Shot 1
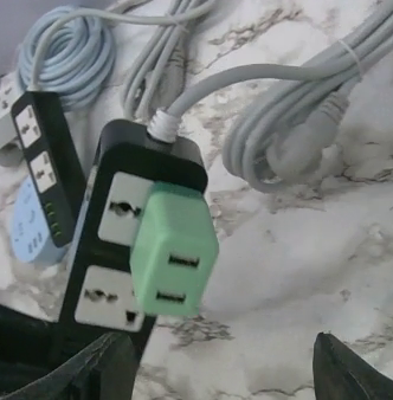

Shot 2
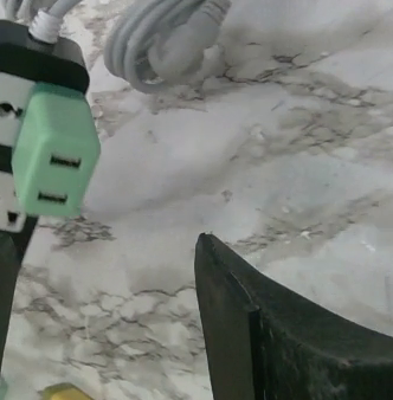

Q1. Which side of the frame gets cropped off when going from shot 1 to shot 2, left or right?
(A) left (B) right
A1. A

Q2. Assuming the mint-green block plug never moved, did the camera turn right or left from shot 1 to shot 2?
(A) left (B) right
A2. B

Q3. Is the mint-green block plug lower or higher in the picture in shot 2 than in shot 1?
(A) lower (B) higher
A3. B

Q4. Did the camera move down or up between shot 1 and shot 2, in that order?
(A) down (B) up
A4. A

